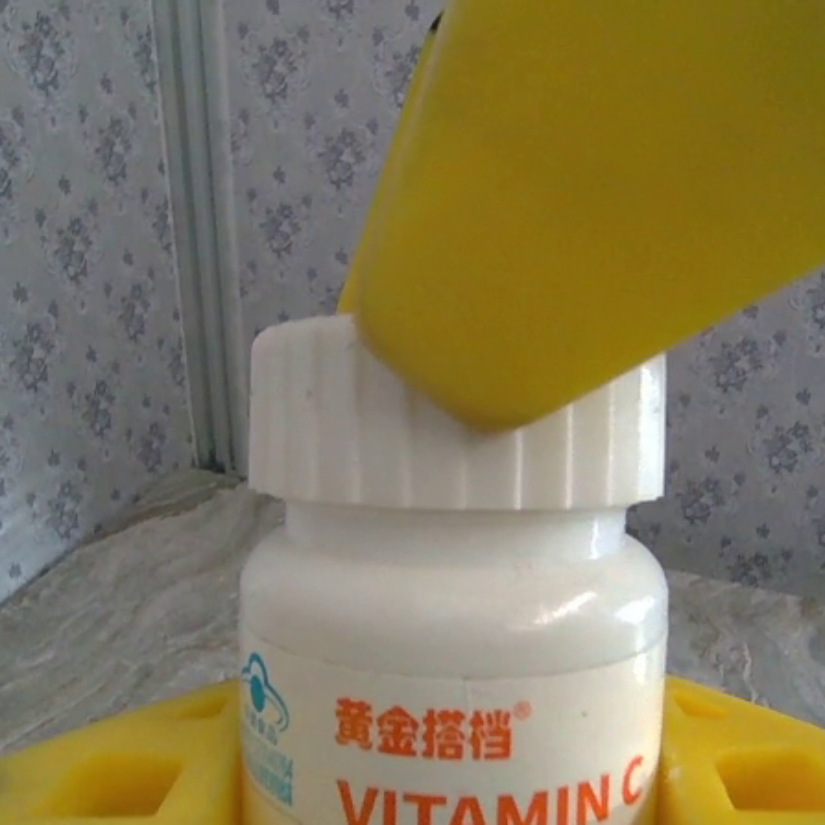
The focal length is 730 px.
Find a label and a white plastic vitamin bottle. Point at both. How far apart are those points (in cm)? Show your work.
Label: pixel (384, 779), depth: about 5.9 cm
White plastic vitamin bottle: pixel (454, 608), depth: about 5.8 cm
Gap in the image plane: about 1.5 cm
Depth gap = 5.9 - 5.8 = 0.1 cm
Straight-line distance = sqrt(gap in the image plane^2 + depth gap^2) = sqrt(1.5^2 + 0.1^2) = 1.5 cm
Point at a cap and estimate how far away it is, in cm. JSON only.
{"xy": [344, 434], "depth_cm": 5.9}
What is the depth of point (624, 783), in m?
0.06
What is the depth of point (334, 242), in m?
0.65
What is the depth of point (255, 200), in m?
0.65
